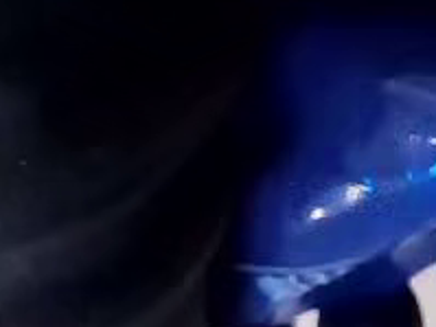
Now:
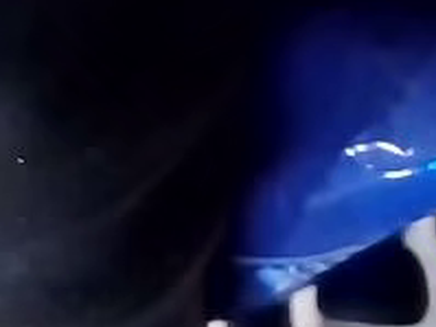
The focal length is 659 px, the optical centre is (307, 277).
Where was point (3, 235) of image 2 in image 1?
on the gripper
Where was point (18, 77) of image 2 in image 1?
on the gripper
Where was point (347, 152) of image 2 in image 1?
moved
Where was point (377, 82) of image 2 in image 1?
moved
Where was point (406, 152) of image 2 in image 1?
moved
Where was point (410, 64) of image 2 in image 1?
moved
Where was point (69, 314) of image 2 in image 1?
on the gripper
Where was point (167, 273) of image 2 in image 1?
on the gripper
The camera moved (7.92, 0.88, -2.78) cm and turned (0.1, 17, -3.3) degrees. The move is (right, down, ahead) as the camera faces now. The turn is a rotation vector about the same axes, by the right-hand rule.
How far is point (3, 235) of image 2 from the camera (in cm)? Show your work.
Match in image 1: it moves with the camera, so can't triangulate
Estimated depth: about 6.0 cm
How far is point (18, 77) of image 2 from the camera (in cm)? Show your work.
Match in image 1: it moves with the camera, so can't triangulate
Estimated depth: about 5.5 cm
